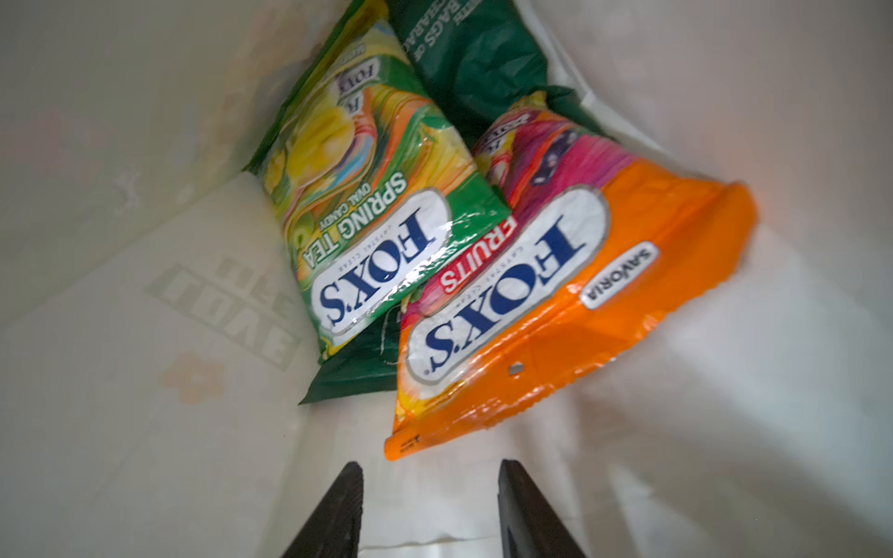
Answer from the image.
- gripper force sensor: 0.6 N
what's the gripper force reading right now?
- 0.6 N
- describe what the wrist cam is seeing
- A few shiny packets are bunched together against a pale, whitish background, including two with Fox's branding and dark green packaging behind them. The tips of two dark gripper fingers show at the bottom edge. Some faint printing is visible on the pale material at the left.
- Quick one: is the dark green packet at (473, 63) leftward of the tool tip? Write 1 for yes and 0 for no.
- 0
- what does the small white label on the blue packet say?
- The packet is orange, not blue; the label says SAVORIA.
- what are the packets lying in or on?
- They're lying on a pale, whitish surface that looks like the inside of a bag or bin.
